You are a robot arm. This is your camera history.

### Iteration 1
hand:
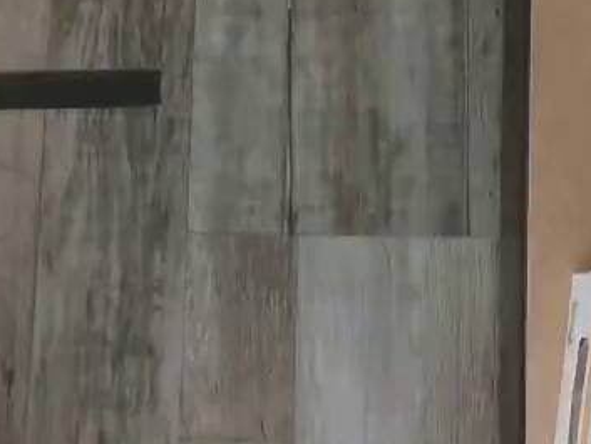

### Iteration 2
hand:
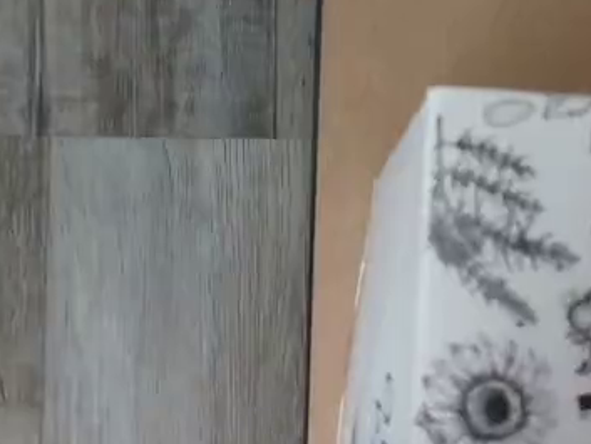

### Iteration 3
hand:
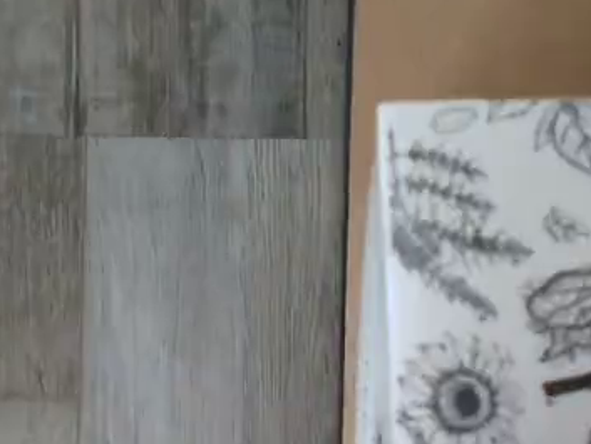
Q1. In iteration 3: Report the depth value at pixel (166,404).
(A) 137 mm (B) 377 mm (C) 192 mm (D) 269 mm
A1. (B)

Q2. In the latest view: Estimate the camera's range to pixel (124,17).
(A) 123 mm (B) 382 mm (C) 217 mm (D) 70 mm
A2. (B)

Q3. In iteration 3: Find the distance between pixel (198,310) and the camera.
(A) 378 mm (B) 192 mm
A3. (A)

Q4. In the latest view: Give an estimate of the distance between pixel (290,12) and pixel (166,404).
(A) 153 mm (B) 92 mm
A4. (A)

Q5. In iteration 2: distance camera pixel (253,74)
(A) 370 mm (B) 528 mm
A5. (A)

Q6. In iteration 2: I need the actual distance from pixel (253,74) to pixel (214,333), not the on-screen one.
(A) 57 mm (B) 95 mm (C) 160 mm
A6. (B)

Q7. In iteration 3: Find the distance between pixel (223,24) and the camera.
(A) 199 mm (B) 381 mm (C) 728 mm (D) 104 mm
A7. (B)

